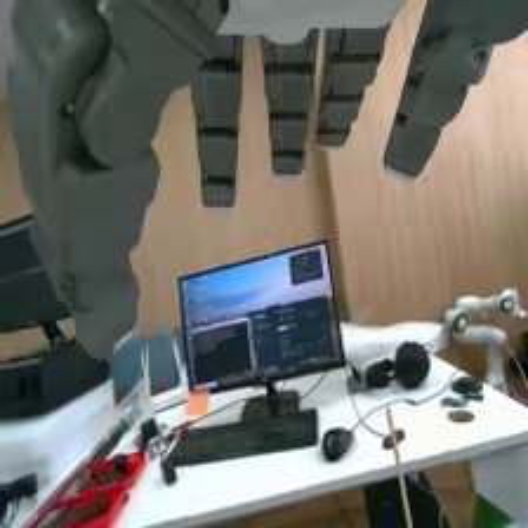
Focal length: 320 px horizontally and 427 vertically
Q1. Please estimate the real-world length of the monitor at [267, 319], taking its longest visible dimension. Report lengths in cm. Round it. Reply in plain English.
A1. In real life, the monitor at [267, 319] is about 51 centimeters long.

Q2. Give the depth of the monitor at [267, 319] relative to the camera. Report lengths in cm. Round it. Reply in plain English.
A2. The distance from the camera to the monitor at [267, 319] is 108 centimeters.

